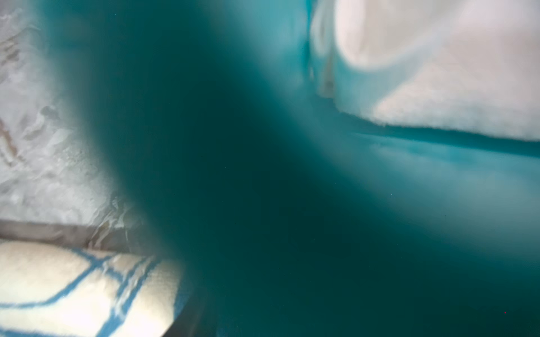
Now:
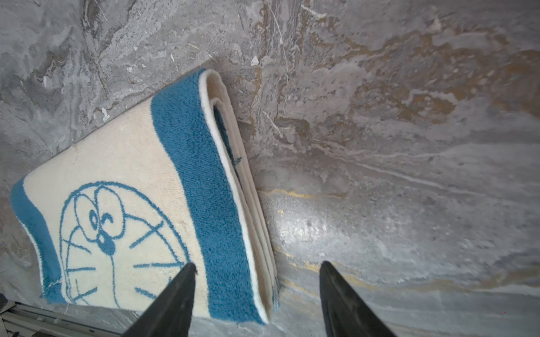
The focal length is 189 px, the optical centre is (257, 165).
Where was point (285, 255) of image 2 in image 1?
out of view
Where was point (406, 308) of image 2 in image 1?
out of view
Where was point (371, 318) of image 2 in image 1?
on the gripper
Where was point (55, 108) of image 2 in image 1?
out of view
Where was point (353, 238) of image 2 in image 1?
out of view
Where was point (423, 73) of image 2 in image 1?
out of view
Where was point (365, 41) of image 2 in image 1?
out of view
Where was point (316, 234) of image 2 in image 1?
out of view
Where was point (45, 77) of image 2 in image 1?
out of view
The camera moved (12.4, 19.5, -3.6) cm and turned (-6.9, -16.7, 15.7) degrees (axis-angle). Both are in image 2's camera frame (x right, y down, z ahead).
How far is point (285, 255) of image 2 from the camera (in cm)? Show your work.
In image 1: out of view, so can't triangulate
Estimated depth ≈ 15.1 cm
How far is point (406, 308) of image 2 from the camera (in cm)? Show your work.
In image 1: out of view, so can't triangulate
Estimated depth ≈ 12.4 cm
